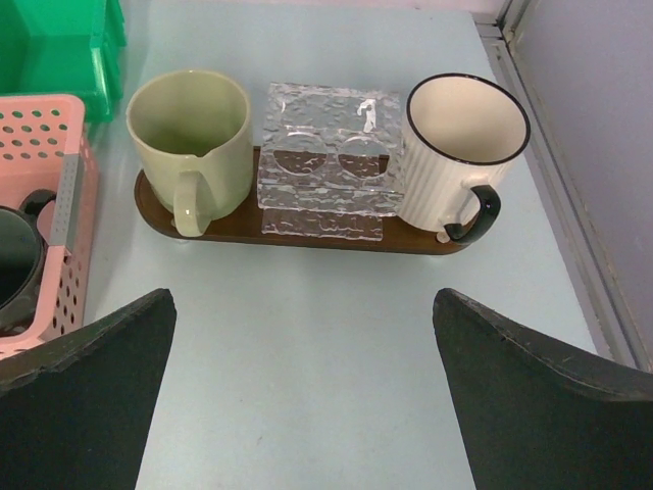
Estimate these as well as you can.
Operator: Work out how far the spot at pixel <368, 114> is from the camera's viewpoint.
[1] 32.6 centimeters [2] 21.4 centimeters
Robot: [1]
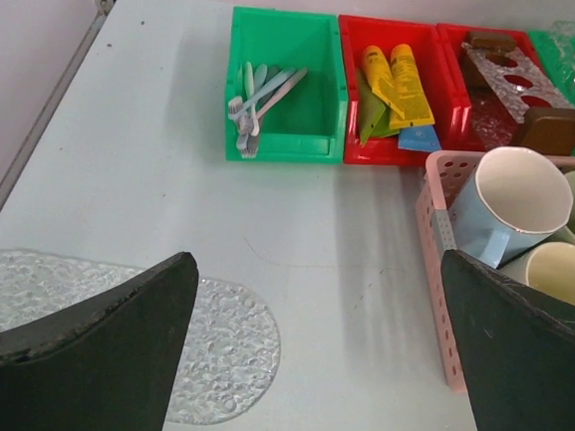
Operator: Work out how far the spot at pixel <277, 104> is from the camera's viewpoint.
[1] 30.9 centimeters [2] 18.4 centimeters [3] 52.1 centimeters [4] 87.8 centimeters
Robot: [3]
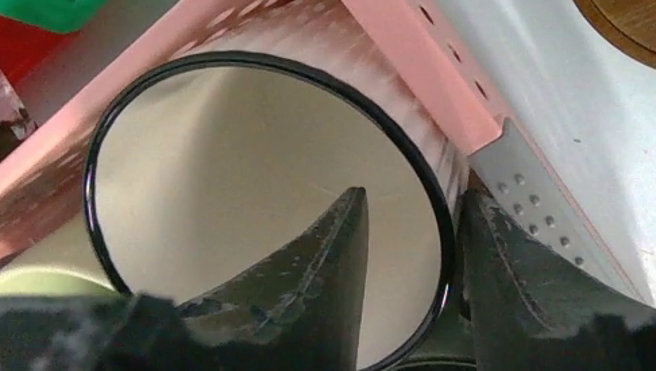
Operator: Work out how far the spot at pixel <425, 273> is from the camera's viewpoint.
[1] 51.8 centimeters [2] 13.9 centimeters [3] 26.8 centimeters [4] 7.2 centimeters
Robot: [2]
